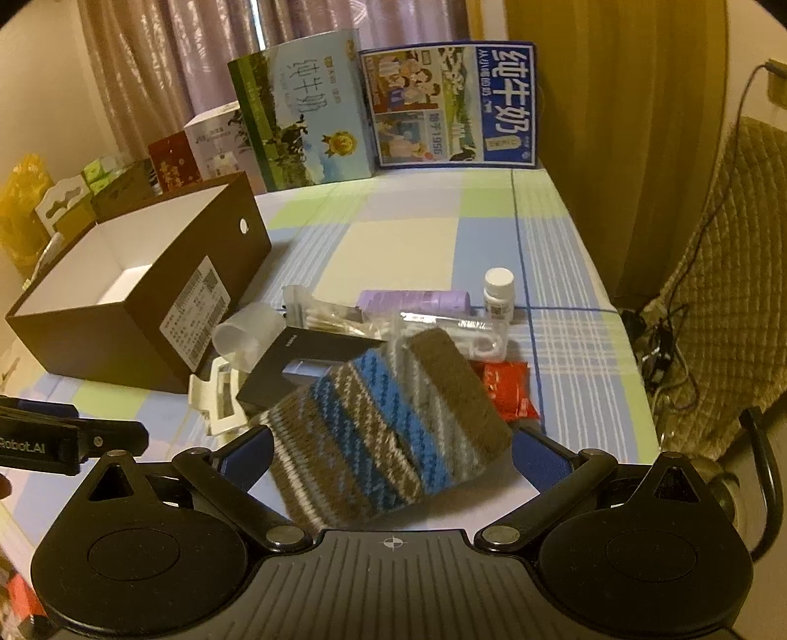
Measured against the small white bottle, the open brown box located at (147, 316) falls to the left in the image.
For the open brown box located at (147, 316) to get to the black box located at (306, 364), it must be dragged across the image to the right.
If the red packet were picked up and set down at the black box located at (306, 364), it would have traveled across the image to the left.
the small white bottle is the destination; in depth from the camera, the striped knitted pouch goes farther
